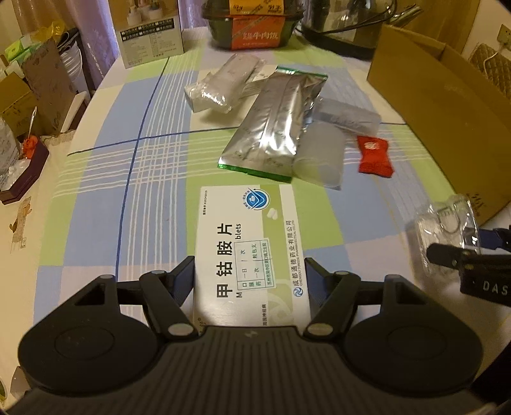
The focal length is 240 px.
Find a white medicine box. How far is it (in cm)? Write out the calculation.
Location: (249, 236)
Endpoints: (195, 254), (304, 258)
Span in pixels = √((304 - 195)² + (258 - 254)²) = 109 px
Real span ≈ 6.7 cm
Distance from the camera = focal length · real span / span in pixels = 240 · 6.7 / 109 = 14.8 cm
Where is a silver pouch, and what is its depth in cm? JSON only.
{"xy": [274, 121], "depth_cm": 24.3}
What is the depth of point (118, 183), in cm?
24.6
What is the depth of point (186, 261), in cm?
13.5
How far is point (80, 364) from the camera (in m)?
0.037
